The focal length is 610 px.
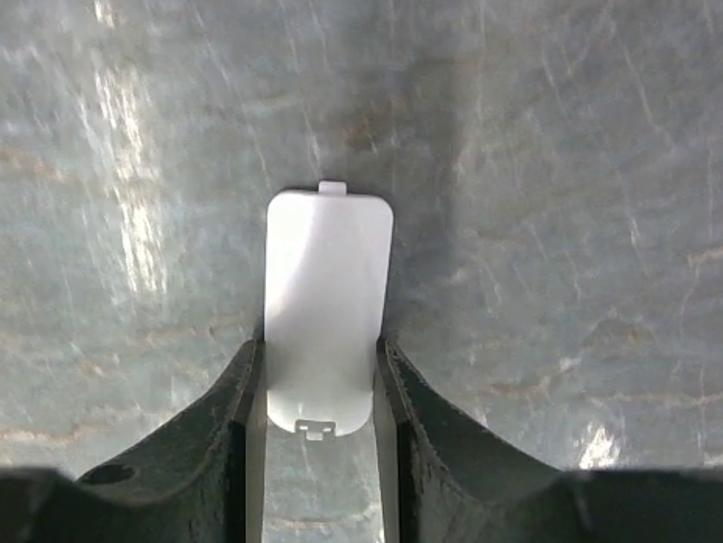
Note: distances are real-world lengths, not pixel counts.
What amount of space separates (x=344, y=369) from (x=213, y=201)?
0.050 meters

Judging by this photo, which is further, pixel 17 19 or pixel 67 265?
pixel 67 265

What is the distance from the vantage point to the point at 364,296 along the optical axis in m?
0.139

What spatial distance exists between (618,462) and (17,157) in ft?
0.557

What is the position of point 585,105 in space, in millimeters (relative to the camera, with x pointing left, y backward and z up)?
(-46, -127, 34)

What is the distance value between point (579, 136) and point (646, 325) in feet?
0.170

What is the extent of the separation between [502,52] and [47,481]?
114 millimetres

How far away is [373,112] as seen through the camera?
12.7 centimetres

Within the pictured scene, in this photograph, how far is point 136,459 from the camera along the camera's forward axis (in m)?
0.078

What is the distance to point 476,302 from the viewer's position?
0.146 m

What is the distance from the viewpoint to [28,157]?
129 mm

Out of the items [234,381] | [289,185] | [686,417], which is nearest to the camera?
[234,381]

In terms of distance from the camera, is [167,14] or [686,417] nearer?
[167,14]

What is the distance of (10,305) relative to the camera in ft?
0.474

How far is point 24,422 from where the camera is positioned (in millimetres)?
160

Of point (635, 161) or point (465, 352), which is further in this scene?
point (465, 352)

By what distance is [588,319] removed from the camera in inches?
5.87

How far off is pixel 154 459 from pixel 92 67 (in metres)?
0.084

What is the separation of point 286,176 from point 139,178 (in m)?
0.033

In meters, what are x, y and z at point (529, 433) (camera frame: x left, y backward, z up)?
(-0.045, -0.164, -0.043)

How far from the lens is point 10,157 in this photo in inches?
5.08

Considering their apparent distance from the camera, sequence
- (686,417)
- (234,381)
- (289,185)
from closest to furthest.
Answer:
(234,381), (289,185), (686,417)

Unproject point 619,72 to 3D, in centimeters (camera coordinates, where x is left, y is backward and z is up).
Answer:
(-5.2, -12.4, 4.0)
